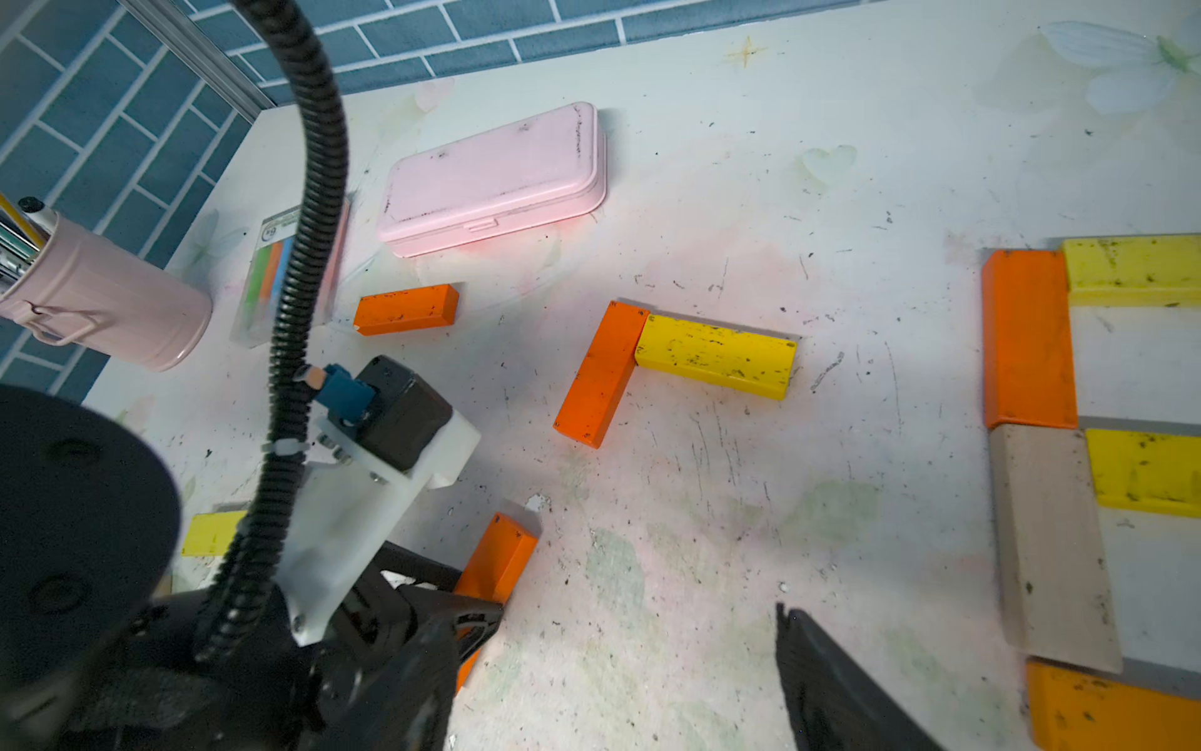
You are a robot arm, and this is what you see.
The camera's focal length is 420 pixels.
How far do you reckon the chalk pack @ [266, 278] is from the pink case @ [495, 177] in cm? 26.1 centimeters
Sanity check: how long is the upright orange block @ [1026, 338] really in cm? 8.8 centimeters
Depth check: which is nearer the camera, the pink case or the yellow block @ [714, 353]? the yellow block
How far does the camera sit from the lone orange block @ [406, 310] in cm? 34.3 centimeters
Which is the more distant of the tan block @ [1048, 545] and the chalk pack? the chalk pack
